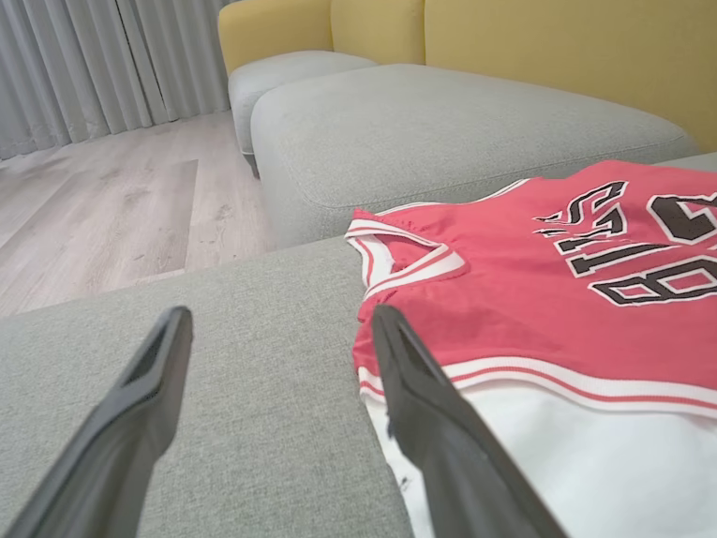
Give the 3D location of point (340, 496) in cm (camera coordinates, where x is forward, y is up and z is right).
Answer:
(17.6, -8.8, -0.7)

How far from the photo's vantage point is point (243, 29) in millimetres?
2410

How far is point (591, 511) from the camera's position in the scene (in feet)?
0.521

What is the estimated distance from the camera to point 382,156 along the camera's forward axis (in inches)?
25.33

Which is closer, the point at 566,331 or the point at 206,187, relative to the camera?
the point at 566,331

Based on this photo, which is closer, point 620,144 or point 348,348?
point 348,348

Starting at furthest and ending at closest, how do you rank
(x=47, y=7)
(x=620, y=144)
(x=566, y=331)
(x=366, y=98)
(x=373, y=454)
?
(x=47, y=7) > (x=366, y=98) > (x=620, y=144) > (x=566, y=331) > (x=373, y=454)

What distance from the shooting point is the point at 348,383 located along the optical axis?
229 mm

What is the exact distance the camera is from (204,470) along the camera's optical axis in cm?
18.9

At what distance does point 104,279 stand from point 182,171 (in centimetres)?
97.5

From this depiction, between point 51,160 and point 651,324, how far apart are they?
322.1cm

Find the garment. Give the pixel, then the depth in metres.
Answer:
(617, 320), 0.249 metres

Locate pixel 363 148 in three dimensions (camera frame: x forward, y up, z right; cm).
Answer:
(67.7, 17.4, 0.5)

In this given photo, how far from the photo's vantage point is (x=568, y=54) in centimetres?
93.9

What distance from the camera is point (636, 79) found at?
2.631 feet

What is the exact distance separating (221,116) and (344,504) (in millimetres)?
3220

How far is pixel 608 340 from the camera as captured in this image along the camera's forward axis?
23.4 centimetres

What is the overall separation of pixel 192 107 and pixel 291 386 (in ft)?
11.289
